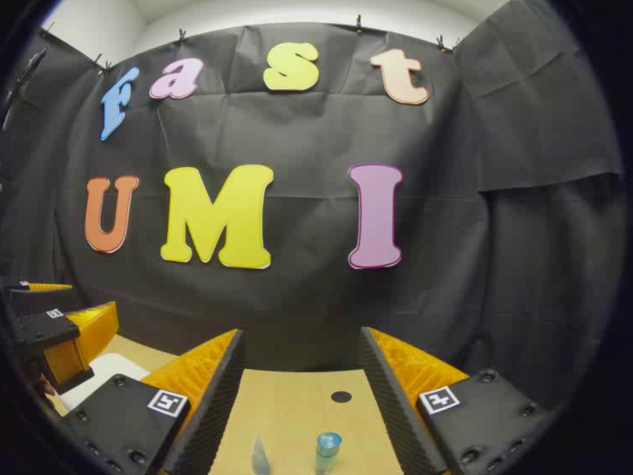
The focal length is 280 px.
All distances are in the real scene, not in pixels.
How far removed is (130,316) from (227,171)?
0.66 m

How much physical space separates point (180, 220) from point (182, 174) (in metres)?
0.16

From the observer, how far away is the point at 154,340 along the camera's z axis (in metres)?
0.77

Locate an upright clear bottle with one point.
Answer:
(327, 452)

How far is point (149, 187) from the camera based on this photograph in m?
0.78

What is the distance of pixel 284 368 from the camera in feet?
2.56

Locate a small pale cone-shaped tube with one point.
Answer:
(260, 457)

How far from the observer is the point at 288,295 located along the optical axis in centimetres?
75.6

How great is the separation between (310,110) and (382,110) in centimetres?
22.5

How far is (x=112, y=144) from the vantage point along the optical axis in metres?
0.80

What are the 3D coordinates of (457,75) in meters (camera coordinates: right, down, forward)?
(0.565, -0.717, 0.814)

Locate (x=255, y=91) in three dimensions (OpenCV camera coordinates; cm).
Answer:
(-18.6, -53.4, 76.7)

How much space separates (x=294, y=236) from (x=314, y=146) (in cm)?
29.8

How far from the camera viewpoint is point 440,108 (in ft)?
2.57

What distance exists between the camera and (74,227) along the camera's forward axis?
2.669ft

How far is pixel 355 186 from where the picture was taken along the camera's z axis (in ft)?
2.50
